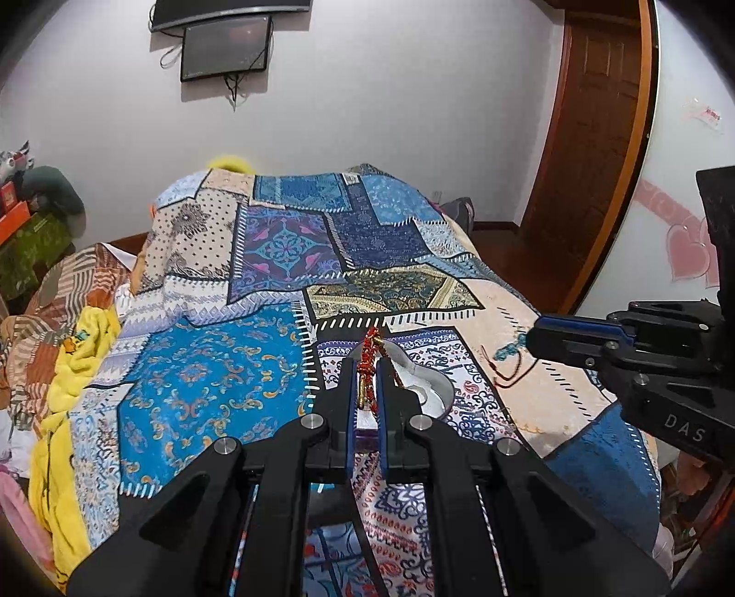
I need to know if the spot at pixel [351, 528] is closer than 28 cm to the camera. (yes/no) yes
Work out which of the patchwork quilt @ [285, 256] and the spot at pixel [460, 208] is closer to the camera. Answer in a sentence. Of the patchwork quilt @ [285, 256] and the spot at pixel [460, 208], the shallower in depth is the patchwork quilt @ [285, 256].
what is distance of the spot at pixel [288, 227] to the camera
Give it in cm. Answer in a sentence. The estimated depth of the spot at pixel [288, 227] from the camera is 55.5 cm.
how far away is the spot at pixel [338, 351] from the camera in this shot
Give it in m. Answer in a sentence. Along the camera's viewing axis, the spot at pixel [338, 351] is 0.274 m out.
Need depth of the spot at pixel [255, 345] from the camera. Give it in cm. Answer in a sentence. The range from the camera to the spot at pixel [255, 345] is 29.3 cm.
